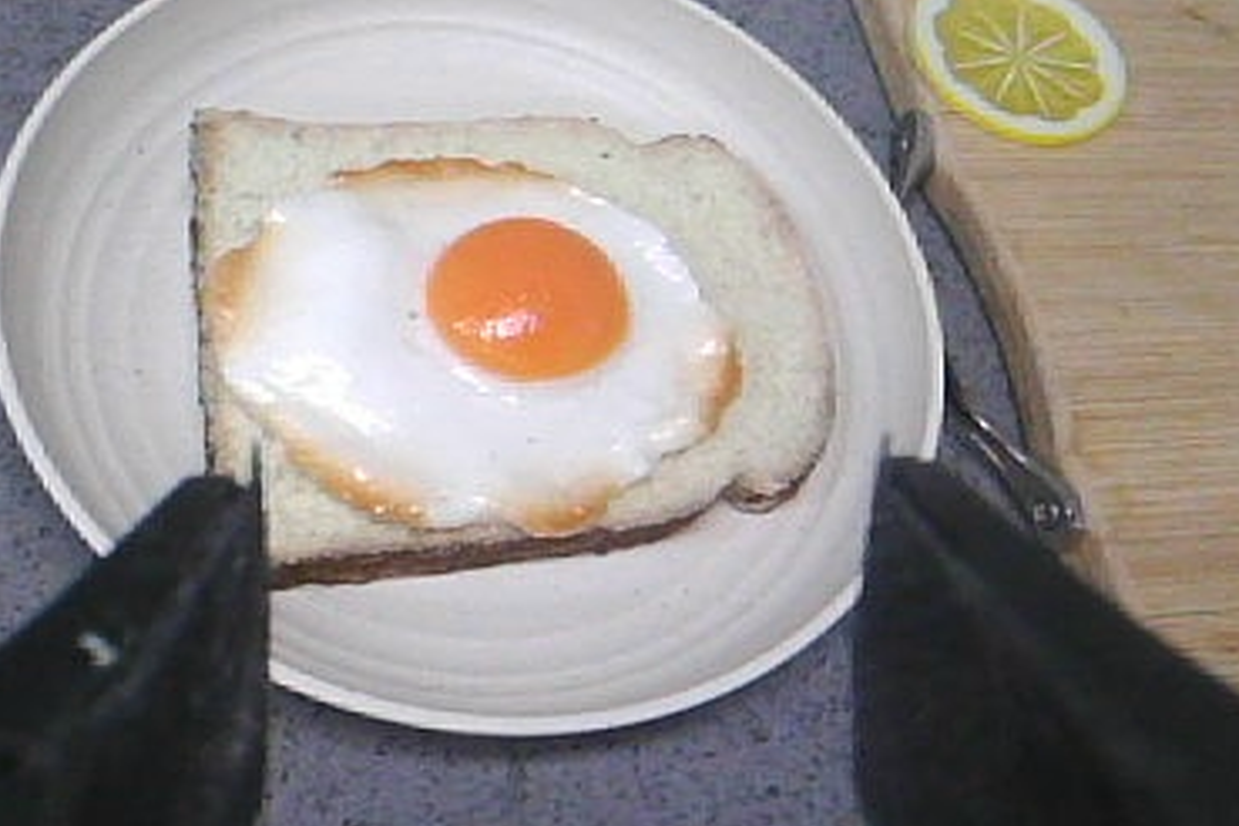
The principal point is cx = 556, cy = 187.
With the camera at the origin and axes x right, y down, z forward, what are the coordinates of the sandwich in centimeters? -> (-1.0, 3.0, 33.0)
